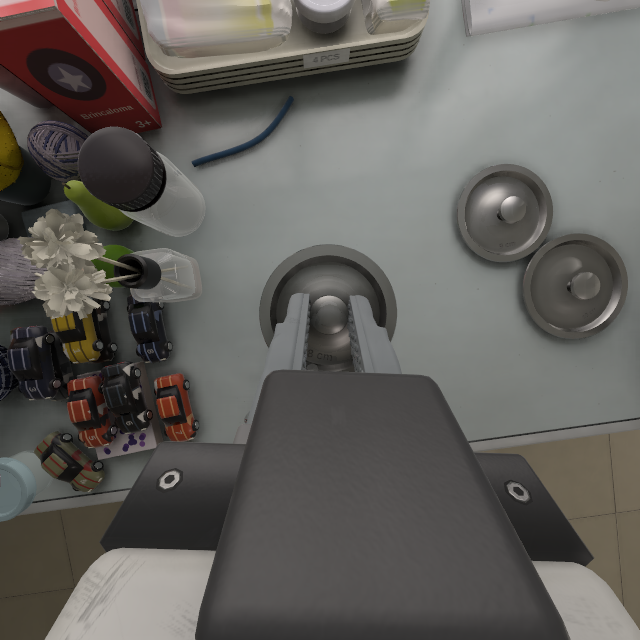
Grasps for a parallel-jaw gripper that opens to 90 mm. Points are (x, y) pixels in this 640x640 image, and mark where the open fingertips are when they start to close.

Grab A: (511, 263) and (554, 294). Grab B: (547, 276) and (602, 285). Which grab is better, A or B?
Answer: B

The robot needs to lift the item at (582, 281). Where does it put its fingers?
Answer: [[573, 261], [574, 310]]

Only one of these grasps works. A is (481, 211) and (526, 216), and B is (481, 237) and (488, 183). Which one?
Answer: A

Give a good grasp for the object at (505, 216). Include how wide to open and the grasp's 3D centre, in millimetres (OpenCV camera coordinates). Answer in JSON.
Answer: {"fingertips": [[494, 191], [513, 235]], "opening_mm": 47, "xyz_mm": [179, -104, 273]}

